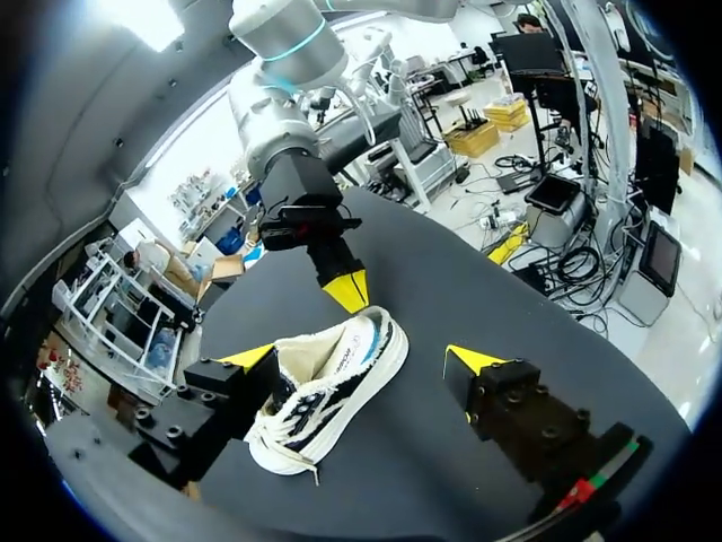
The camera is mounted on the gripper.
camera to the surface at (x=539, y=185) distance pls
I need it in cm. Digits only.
81.0
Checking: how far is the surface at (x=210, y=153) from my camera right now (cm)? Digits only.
351.1
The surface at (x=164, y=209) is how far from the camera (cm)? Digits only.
343.6
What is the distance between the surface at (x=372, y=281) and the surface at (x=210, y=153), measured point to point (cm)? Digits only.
482.5
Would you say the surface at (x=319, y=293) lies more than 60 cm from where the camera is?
no
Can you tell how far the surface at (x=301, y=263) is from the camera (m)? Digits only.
0.536
